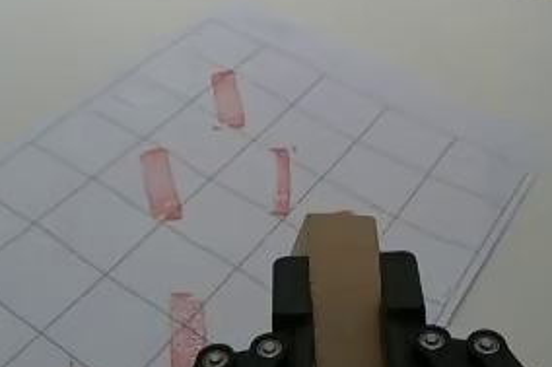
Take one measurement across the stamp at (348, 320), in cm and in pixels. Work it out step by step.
True size ~ 1.4 cm
Edge pixels: (312, 323), (380, 319)
Size in pixels = sqrt((380 - 312)**2 + (323 - 319)**2) = 68 px
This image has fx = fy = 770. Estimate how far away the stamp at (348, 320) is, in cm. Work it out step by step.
Distance = focal length * true size / size in pixels = 770 * 1.4 / 68 = 15.9 cm
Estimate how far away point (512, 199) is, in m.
0.359
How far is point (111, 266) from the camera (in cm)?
30.0
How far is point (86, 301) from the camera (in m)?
0.286
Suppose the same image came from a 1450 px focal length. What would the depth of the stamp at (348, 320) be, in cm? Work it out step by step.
Distance = focal length * true size / size in pixels = 1450 * 1.4 / 68 = 29.9 cm
